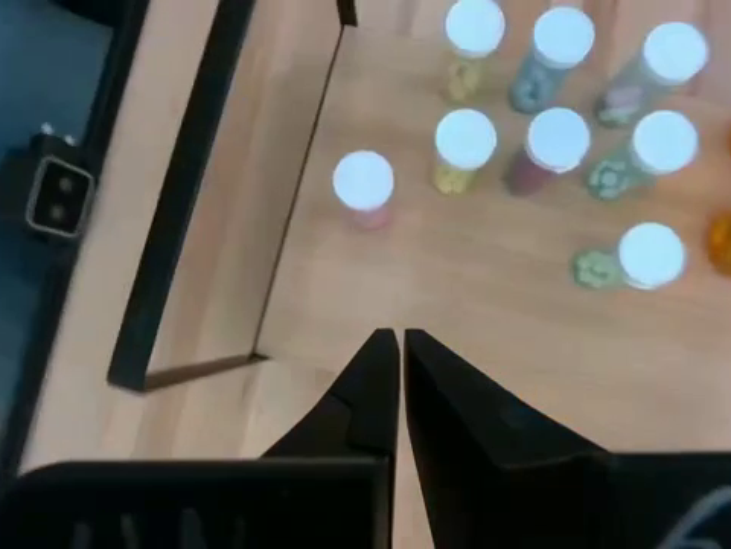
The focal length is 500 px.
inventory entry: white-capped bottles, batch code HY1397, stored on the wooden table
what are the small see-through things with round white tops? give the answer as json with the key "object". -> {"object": "small bottles with white caps"}
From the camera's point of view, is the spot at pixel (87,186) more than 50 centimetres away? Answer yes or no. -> No
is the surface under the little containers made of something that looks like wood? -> yes, it looks like light wood.
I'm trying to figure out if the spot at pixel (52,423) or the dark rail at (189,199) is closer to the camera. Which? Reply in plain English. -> It looks like the dark rail at (189,199) is nearer.
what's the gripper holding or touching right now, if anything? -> it doesn't seem to be holding anything.
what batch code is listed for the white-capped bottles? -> the batch code is HY1397.
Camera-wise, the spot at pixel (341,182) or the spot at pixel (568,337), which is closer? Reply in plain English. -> Should be the spot at pixel (341,182).
